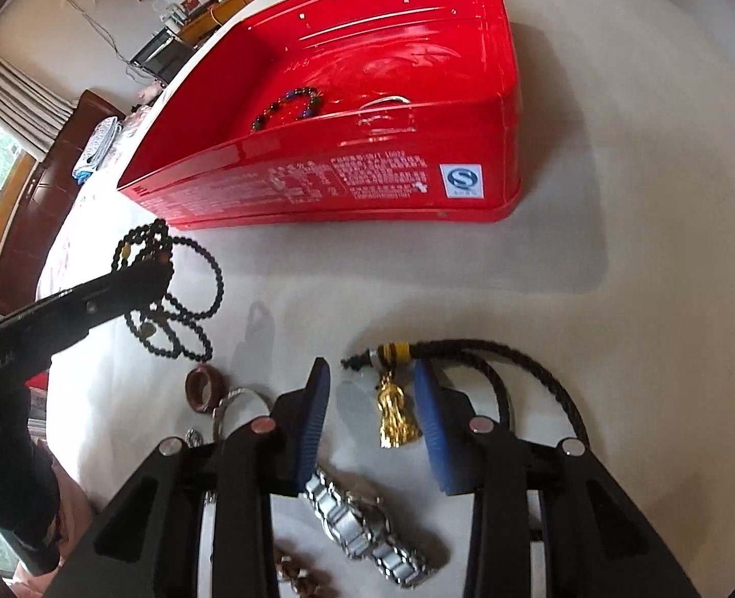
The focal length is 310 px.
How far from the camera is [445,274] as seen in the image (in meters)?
0.130

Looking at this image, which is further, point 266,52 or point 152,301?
point 266,52

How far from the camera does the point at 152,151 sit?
0.181 meters

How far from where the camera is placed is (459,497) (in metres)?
0.101

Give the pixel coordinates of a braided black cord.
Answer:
(538, 371)

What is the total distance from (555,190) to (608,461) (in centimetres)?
12.2

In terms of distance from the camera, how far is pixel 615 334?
9.6 cm

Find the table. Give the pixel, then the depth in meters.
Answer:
[627,314], 0.096 meters

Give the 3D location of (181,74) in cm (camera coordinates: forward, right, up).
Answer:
(42.2, -37.6, 44.4)

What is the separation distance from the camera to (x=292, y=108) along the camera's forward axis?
20.7 cm

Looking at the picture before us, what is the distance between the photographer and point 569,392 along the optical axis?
0.098m

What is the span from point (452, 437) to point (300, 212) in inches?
4.96

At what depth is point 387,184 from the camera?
11.8 cm

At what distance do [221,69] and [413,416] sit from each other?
0.323m

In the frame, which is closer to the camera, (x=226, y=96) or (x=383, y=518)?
(x=383, y=518)

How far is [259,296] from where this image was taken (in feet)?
0.533

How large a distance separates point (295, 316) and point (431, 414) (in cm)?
8.8

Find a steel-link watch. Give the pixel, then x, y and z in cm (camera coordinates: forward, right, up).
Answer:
(367, 527), at (9.9, -0.1, -8.9)

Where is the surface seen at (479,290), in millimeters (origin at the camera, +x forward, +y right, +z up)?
(123, 46, 4)

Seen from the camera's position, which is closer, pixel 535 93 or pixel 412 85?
pixel 535 93
